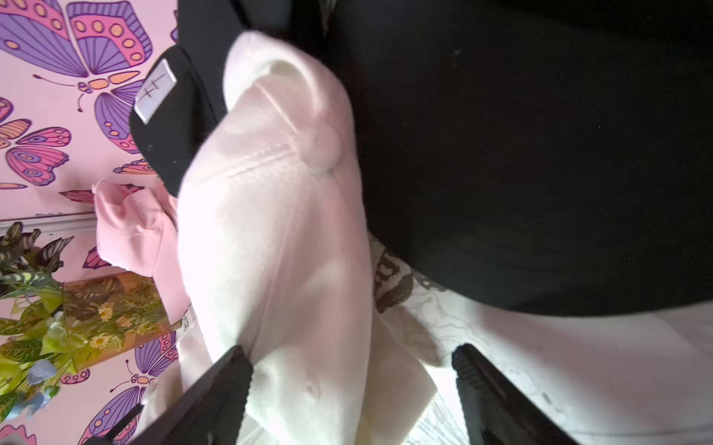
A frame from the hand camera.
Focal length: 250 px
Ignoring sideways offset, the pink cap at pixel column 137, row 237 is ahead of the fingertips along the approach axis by twenty-two centimetres.
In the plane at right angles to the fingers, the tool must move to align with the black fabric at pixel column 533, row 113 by five centimetres to the right and eight centimetres up.
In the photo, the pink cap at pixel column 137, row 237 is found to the left of the gripper.
